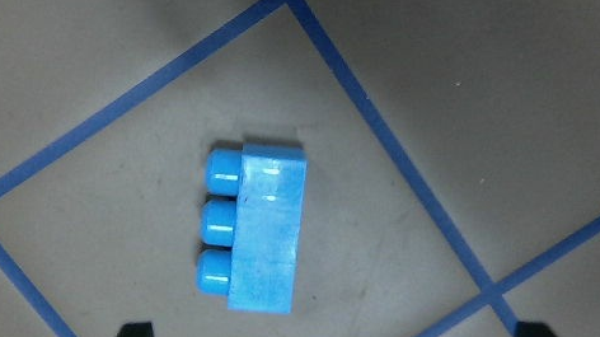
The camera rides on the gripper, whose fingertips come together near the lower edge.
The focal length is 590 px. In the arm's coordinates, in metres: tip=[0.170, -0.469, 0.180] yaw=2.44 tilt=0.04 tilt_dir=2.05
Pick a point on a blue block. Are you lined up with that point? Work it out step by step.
Blue block: pixel (258, 224)
Going straight down, the gripper lands at: (303, 184)
Error right in the picture ≈ -0.025 m
Error up in the picture ≈ -0.023 m
Picture right, in the arm's axes = (cos(yaw), sin(yaw)) = (cos(2.44), sin(2.44)) = (-0.764, 0.645)
Picture up, in the arm's axes = (-sin(yaw), cos(yaw)) = (-0.645, -0.764)
Move = error right × picture right + error up × picture up = -0.025 × (-0.764, 0.645) + (-0.023) × (-0.645, -0.764) = (0.034, 0.001) m
Goal = tip + move = (0.170, -0.469) + (0.034, 0.001) = (0.204, -0.468) m
Distance to move = √(0.034² + 0.001²) = 0.034 m
Lined up (within 0.02 m)? 0.034 ≥ 0.02, so no
